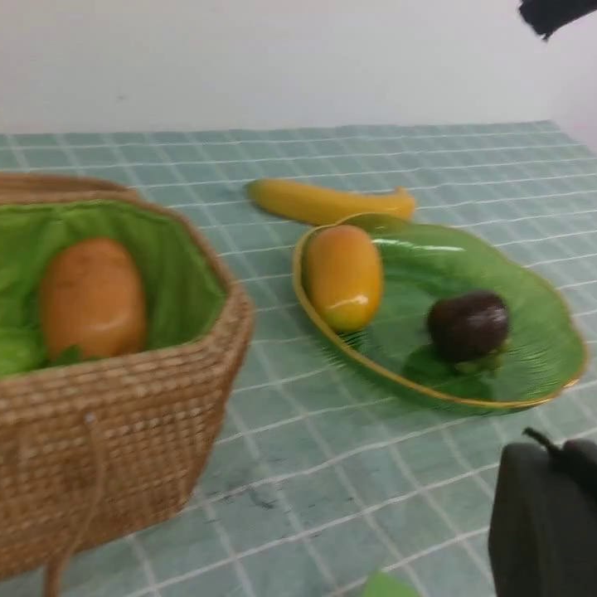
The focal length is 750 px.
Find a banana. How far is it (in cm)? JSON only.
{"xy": [319, 206], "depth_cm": 73.8}
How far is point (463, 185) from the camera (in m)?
0.95
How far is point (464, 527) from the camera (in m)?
0.50
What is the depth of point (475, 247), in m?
0.70
